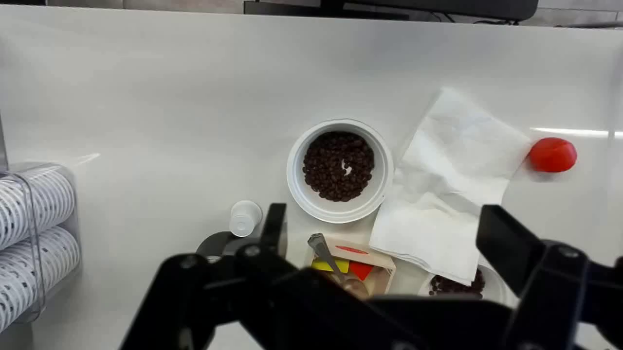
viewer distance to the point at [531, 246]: 118 millimetres
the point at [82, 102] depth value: 539 millimetres
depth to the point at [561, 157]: 528 millimetres
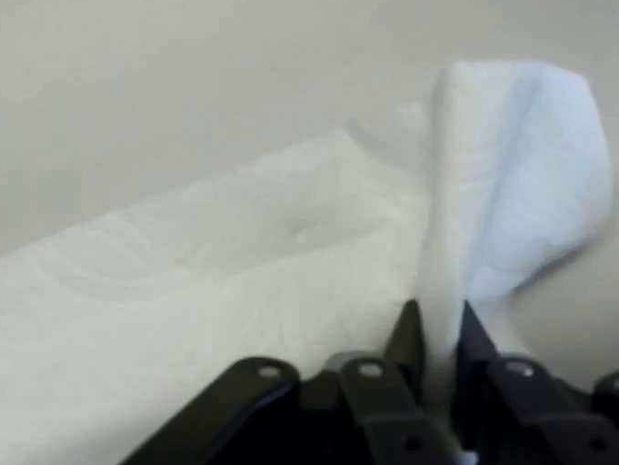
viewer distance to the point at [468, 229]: 159 millimetres
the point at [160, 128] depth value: 236 millimetres
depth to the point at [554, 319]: 271 millimetres
